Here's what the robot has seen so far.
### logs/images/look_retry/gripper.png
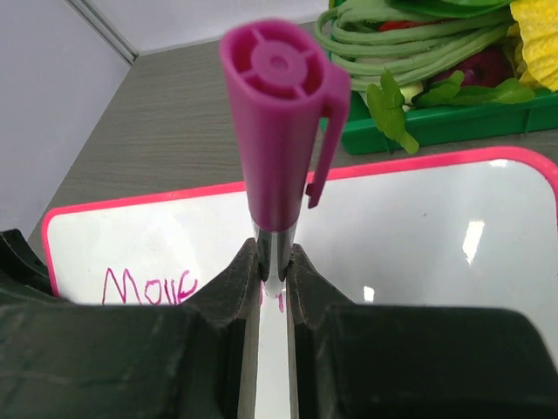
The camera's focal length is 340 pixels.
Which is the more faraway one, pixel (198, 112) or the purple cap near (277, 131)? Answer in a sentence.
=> The more distant is pixel (198, 112).
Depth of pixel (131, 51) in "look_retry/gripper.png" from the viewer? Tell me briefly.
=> Roughly 80.3 cm from the viewpoint.
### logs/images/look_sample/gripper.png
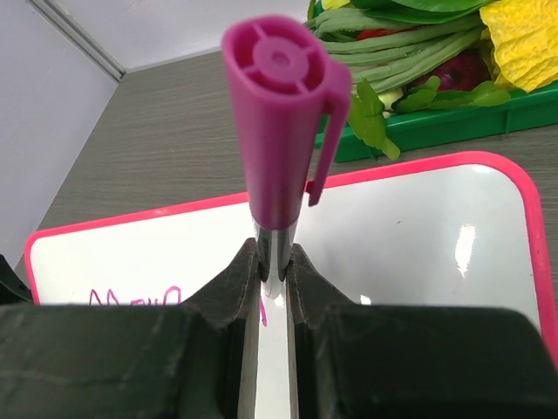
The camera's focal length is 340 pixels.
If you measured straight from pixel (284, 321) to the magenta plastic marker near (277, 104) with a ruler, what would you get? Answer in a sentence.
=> I get 16.5 cm.
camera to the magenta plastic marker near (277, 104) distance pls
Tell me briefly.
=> Estimated at 4.3 cm.
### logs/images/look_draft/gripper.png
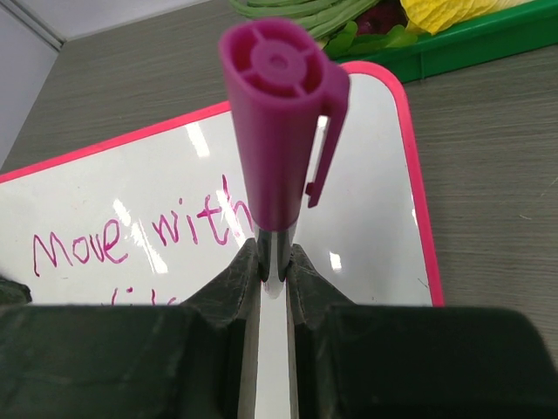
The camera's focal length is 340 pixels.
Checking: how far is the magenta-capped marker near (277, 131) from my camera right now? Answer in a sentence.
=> It's 4.4 cm away.
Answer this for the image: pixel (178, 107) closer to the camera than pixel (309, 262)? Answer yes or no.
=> No
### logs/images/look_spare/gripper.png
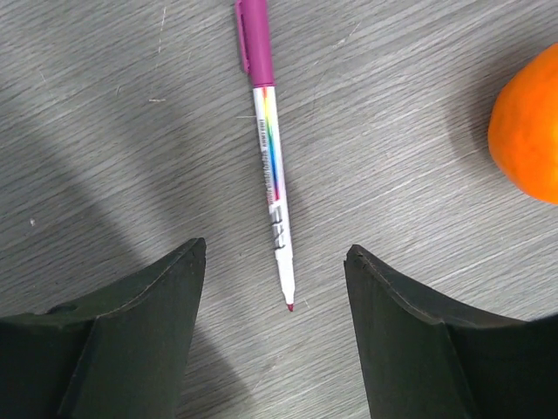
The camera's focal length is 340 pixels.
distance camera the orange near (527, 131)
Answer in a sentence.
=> I'd estimate 14.6 cm.
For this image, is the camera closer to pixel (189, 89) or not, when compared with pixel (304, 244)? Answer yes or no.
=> Yes
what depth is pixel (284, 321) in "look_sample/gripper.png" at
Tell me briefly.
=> 19.0 cm or so.
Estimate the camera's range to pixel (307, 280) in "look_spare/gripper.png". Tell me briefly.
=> About 20.3 cm.
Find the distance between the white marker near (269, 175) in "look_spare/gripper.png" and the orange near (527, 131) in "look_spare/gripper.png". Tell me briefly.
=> Close to 11.9 cm.
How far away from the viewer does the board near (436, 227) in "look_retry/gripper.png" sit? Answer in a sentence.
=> The depth is 15.6 cm.
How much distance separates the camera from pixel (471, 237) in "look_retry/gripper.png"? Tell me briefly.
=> 15.1 cm or so.
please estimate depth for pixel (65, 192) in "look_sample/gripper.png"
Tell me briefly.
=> 65.2 cm or so.
